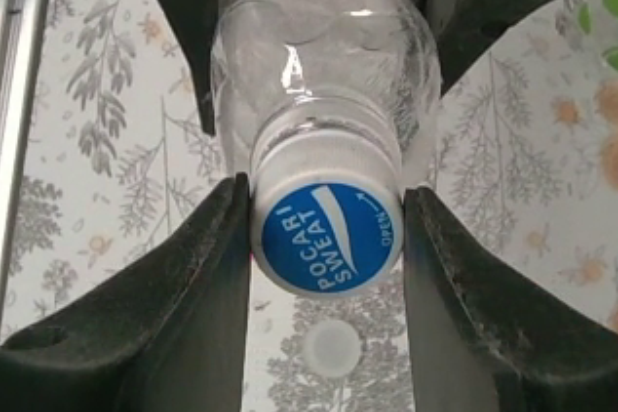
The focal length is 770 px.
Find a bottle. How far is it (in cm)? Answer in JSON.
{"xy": [324, 71], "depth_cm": 16.9}
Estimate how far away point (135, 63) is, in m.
0.461
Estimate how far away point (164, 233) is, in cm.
43.5
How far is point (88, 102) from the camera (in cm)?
44.8
